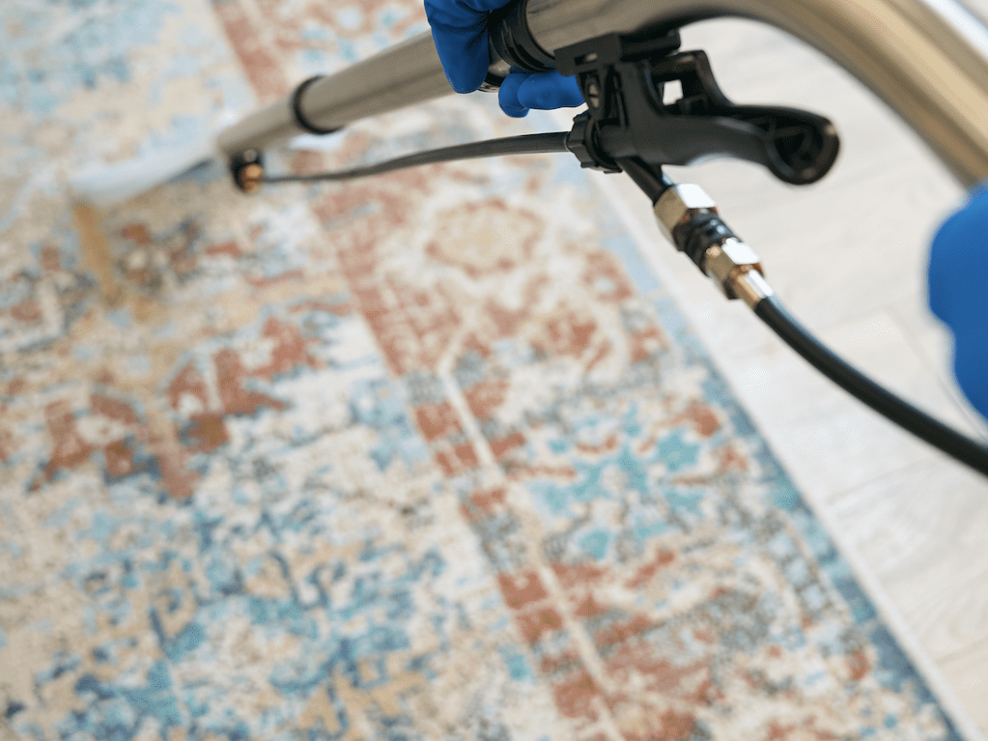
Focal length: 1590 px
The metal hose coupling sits 55.5 centimetres from the camera.
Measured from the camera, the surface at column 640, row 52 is 55.2 centimetres away.
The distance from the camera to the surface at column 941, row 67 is 40.0 centimetres.
